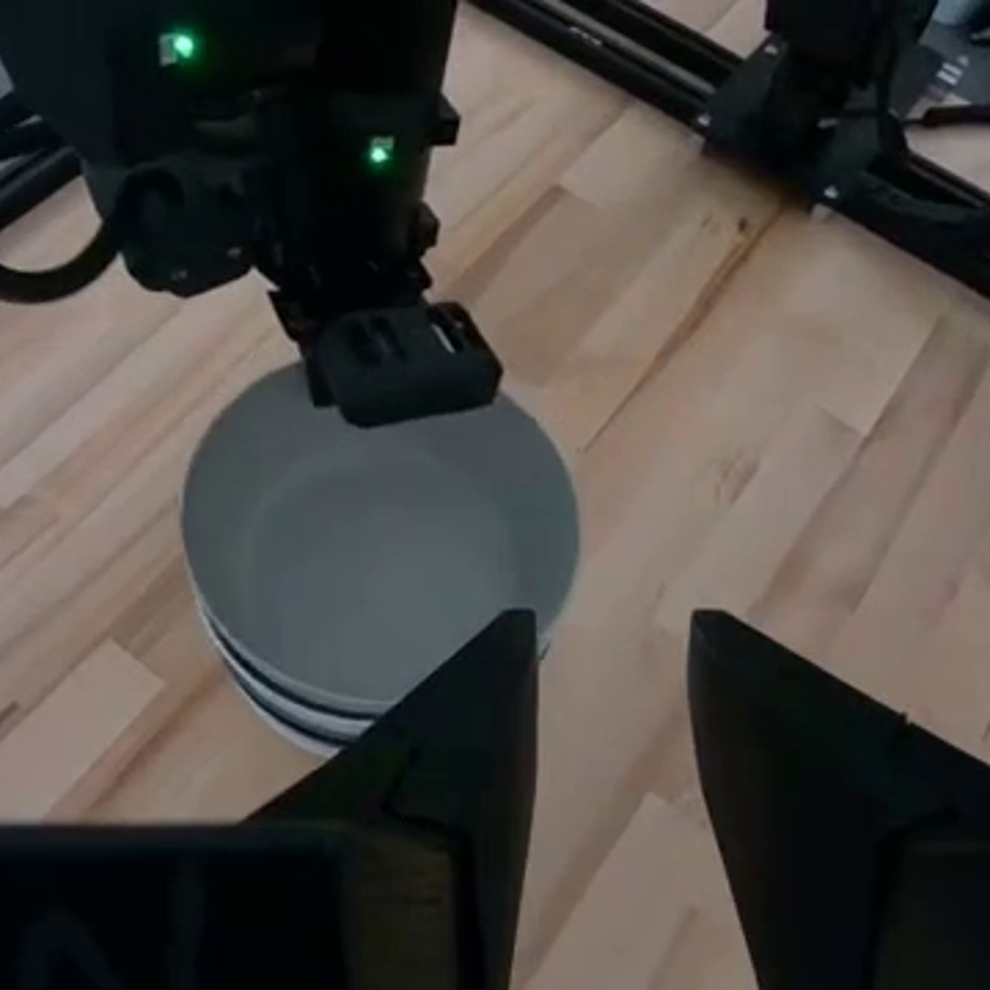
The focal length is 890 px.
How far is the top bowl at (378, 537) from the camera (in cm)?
37.4
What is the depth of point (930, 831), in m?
0.057
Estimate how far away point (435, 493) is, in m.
0.421
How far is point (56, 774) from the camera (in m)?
0.433
